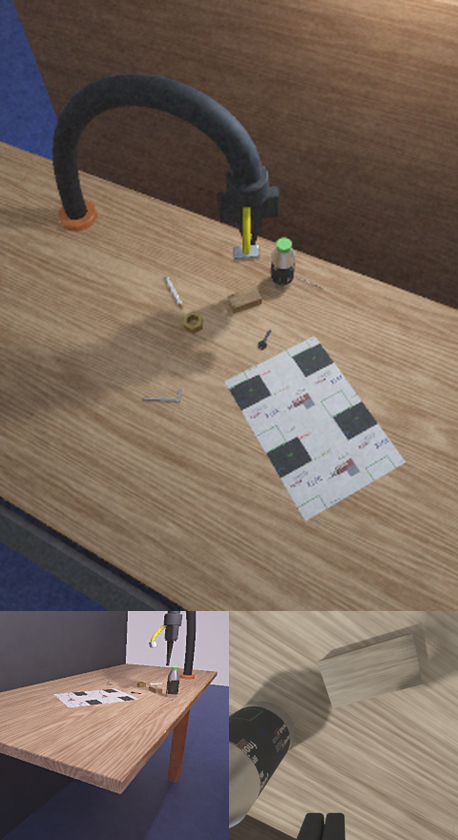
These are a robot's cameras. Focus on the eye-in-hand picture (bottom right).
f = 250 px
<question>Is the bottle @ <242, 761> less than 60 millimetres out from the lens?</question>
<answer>No.</answer>
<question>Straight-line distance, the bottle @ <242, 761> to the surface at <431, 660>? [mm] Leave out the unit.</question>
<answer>145</answer>
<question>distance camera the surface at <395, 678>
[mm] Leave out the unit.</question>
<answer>170</answer>
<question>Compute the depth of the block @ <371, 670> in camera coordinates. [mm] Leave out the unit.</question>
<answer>170</answer>
